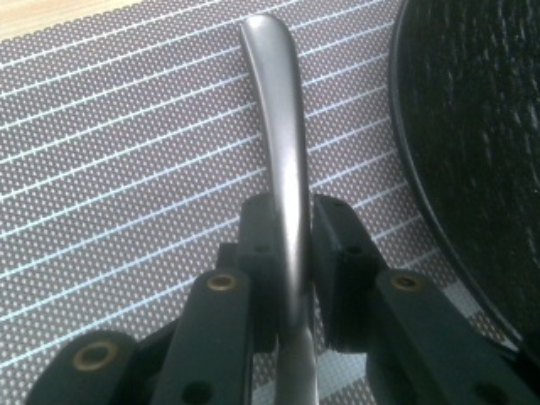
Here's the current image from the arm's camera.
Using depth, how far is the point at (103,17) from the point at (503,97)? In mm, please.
Best guess: 154 mm.
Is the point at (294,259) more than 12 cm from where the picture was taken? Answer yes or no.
No.
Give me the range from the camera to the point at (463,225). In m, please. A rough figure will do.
I'd estimate 0.11 m.
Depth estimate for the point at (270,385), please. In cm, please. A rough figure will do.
9 cm.
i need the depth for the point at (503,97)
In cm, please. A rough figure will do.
Its depth is about 13 cm.
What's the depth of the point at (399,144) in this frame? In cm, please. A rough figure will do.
It's roughly 11 cm from the lens.
